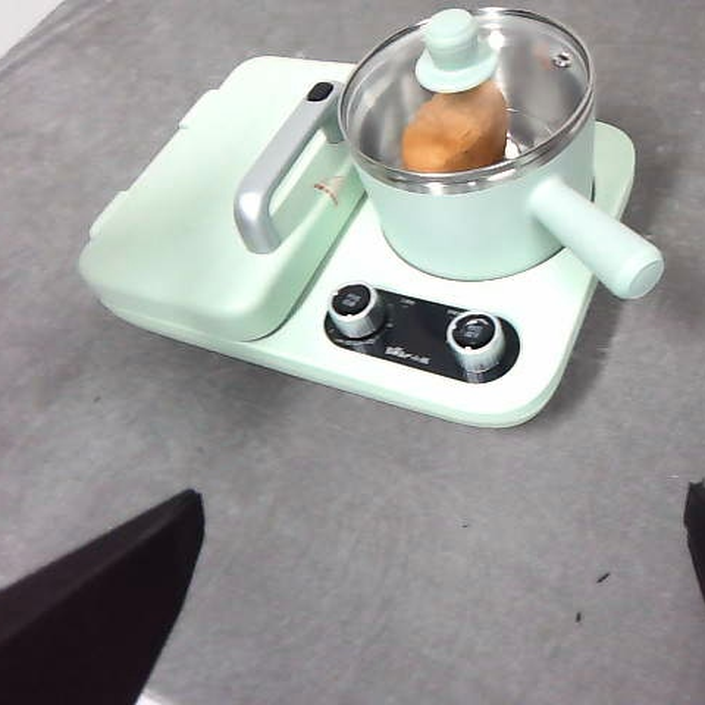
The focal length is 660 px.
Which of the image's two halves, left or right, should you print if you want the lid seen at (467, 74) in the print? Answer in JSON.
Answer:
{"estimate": "right"}
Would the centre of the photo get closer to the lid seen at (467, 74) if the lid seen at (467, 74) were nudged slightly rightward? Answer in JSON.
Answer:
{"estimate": "no"}
